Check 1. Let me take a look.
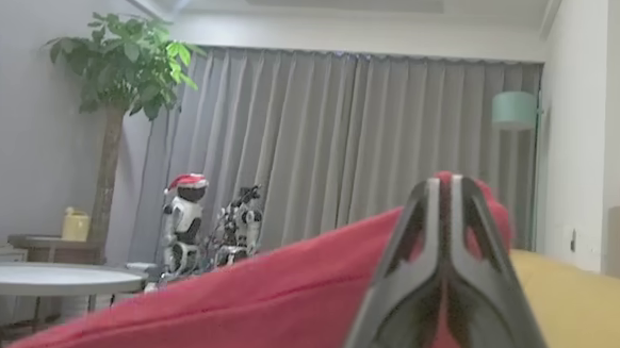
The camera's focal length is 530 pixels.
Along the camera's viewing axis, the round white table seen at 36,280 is 7 feet out.
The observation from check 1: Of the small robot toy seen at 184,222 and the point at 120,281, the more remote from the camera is the small robot toy seen at 184,222.
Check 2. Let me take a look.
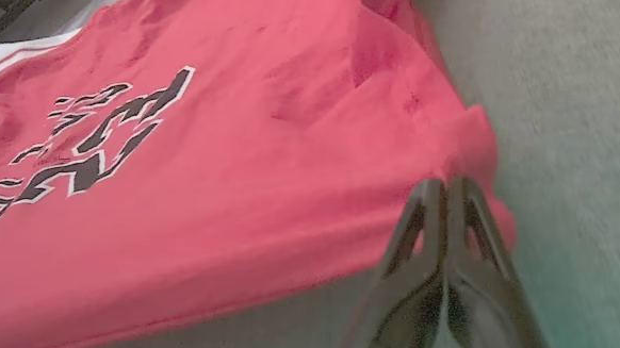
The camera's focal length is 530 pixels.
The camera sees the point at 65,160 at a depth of 1 foot.
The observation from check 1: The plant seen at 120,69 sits 12 feet from the camera.
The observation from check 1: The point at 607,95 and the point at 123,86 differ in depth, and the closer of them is the point at 607,95.
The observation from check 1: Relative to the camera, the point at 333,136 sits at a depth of 13 feet.
